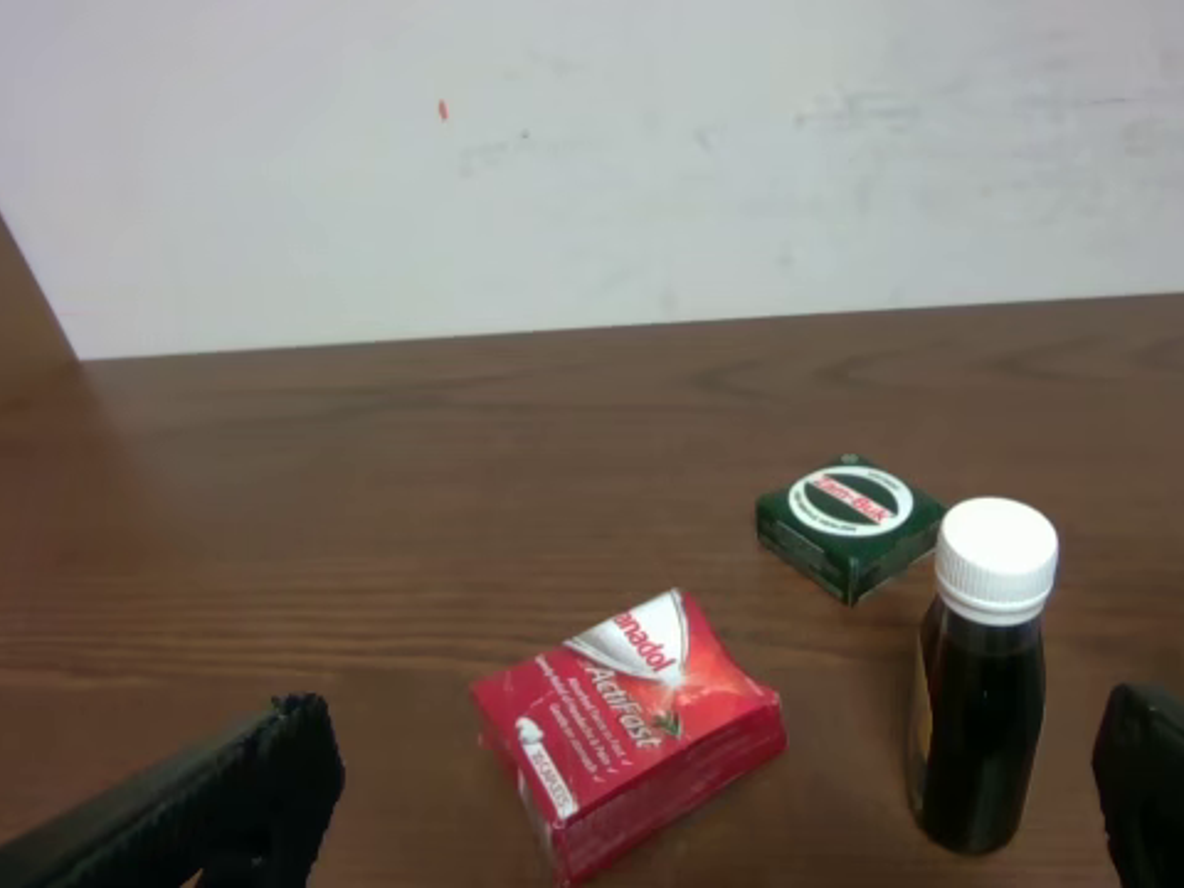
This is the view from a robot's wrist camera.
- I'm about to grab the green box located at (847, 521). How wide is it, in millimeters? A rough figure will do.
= 64
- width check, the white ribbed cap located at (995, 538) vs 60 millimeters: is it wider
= no
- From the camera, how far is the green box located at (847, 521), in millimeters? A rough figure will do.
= 357
